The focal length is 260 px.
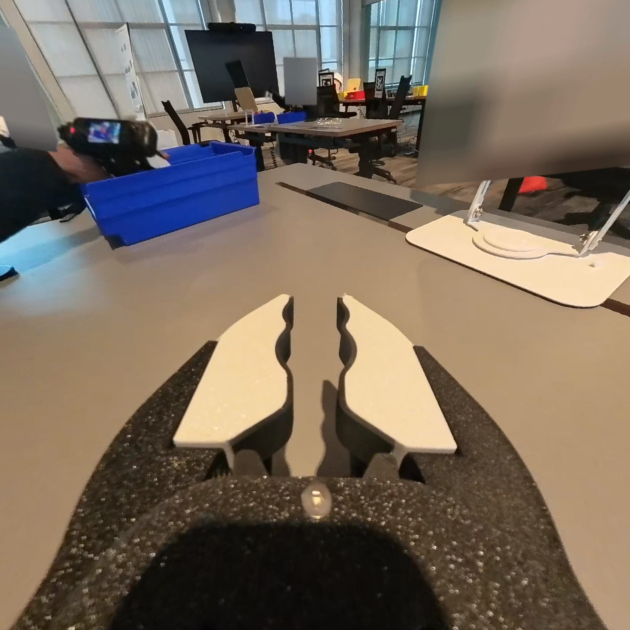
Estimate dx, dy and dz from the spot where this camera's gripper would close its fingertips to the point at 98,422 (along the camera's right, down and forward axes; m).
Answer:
(-0.163, 0.092, 0.058)

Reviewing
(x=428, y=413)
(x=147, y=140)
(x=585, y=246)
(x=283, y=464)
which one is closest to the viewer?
(x=428, y=413)

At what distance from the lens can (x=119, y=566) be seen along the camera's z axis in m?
0.04

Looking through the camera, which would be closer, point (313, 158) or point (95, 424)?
point (95, 424)

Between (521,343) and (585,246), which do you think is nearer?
(521,343)

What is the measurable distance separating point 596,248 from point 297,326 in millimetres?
376

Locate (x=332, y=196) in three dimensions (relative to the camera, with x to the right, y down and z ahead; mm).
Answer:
(38, -254, 565)

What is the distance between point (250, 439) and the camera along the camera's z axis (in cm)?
6.6

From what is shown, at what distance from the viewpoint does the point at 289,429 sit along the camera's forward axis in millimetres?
79

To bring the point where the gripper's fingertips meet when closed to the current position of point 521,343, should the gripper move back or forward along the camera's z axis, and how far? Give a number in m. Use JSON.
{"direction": "forward", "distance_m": 0.084}

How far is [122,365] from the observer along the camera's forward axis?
243 mm

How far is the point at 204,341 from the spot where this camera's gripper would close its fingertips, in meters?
0.16

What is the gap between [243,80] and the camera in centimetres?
296.0

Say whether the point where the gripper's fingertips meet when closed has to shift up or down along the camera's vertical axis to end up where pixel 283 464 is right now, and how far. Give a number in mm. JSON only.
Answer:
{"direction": "down", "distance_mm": 106}

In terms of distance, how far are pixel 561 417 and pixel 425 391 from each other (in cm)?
17.5

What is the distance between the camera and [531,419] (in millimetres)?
177

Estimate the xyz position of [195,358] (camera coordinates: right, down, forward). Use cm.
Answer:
(-3.8, 1.4, 8.5)

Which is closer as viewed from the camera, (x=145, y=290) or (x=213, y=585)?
(x=213, y=585)

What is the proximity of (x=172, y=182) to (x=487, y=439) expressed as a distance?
0.53 meters

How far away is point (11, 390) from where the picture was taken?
230 millimetres

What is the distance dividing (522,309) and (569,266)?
10.8 cm

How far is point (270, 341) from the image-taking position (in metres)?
0.09

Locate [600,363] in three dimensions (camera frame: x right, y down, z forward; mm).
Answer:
(223, 37, 206)

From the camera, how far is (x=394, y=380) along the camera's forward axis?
78mm

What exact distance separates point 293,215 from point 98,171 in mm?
313

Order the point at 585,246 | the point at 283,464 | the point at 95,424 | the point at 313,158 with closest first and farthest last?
the point at 283,464, the point at 95,424, the point at 585,246, the point at 313,158

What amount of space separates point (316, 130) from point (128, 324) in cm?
259.2
